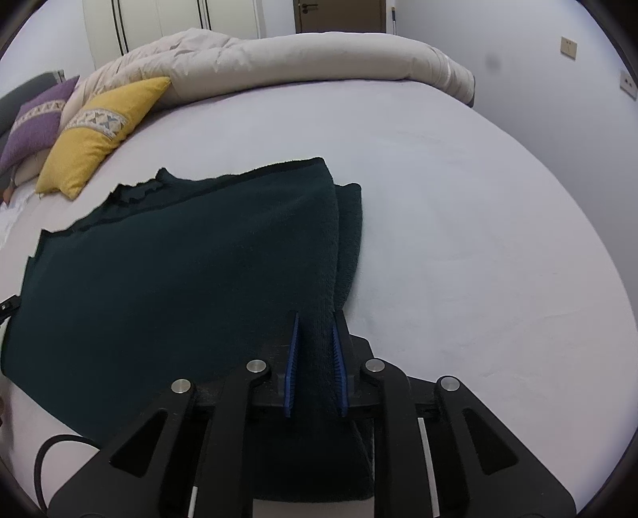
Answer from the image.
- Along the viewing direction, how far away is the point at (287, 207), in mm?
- approximately 198 mm
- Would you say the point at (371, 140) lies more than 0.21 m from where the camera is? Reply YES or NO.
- YES
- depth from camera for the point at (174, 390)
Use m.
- approximately 0.062 m
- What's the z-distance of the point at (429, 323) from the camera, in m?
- approximately 0.152 m
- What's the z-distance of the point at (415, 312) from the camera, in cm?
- approximately 15.8 cm
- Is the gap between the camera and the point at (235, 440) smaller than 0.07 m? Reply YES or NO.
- YES
